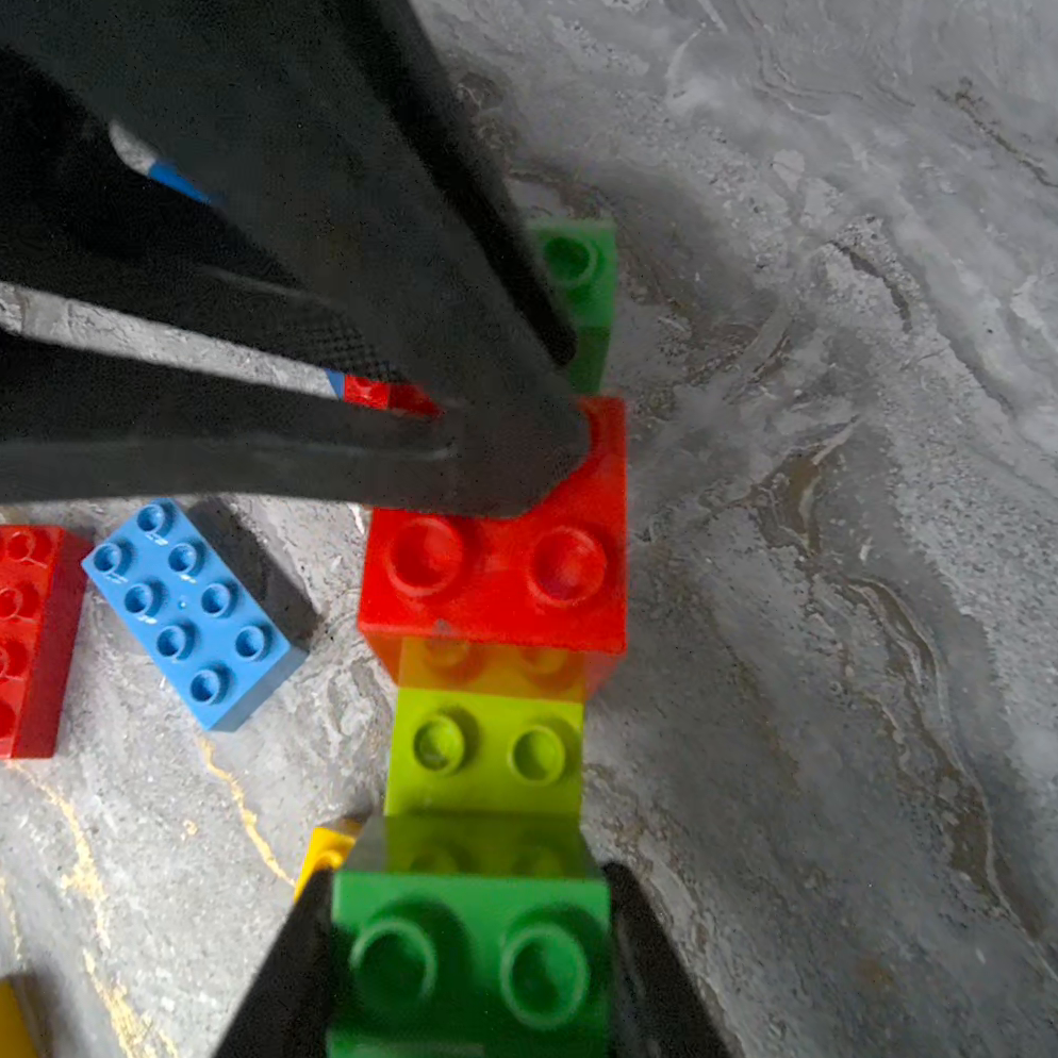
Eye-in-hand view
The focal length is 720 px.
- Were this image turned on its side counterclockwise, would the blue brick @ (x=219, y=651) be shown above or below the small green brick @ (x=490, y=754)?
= below
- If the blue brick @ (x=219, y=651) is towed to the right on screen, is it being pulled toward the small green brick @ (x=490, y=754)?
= yes
